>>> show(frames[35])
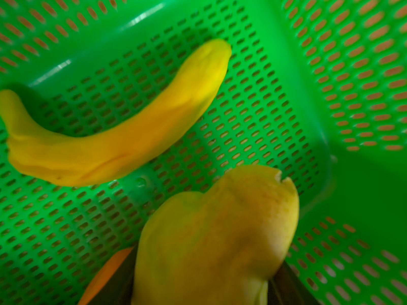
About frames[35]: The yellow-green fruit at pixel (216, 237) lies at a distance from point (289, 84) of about 13.4 cm.
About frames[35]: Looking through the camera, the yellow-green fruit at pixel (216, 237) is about 6.3 cm away.
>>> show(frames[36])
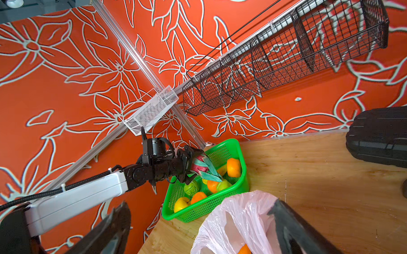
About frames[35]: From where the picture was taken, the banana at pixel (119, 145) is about 10.4 cm away.
